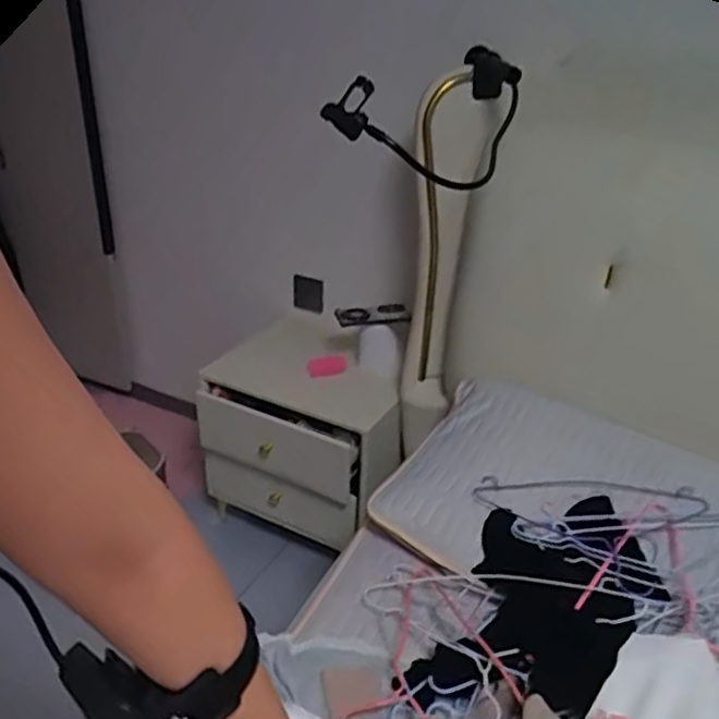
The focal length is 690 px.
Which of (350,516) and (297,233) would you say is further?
(297,233)

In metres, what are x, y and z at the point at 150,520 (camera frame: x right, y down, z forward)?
(-0.103, 0.080, 0.342)

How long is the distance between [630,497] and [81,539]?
0.980 m

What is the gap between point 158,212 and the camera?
5.502 ft

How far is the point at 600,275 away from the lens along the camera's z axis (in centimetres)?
109.9

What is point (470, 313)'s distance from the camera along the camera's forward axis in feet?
4.354

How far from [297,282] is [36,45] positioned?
82.4 centimetres

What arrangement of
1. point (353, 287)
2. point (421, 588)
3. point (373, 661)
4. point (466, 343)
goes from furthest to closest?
1. point (353, 287)
2. point (466, 343)
3. point (421, 588)
4. point (373, 661)

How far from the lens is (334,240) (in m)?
1.609

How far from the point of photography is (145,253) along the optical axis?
1.709 meters

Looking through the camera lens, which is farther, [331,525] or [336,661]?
[331,525]

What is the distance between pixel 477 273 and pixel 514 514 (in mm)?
448

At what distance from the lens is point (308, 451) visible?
4.731ft

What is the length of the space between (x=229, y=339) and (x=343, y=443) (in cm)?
45.7

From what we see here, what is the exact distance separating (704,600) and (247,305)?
1.139 metres

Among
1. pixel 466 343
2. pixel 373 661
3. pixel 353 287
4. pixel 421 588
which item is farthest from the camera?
pixel 353 287

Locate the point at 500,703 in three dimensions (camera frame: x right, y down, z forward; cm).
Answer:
(17.2, 41.8, 84.1)

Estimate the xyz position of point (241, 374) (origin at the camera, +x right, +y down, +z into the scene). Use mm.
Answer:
(-282, 35, 1647)

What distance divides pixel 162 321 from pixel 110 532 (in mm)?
1457

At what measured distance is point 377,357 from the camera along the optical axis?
1.517 m

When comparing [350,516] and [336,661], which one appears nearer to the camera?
[336,661]

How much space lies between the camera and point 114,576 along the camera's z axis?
34.1cm

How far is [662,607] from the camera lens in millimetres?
936
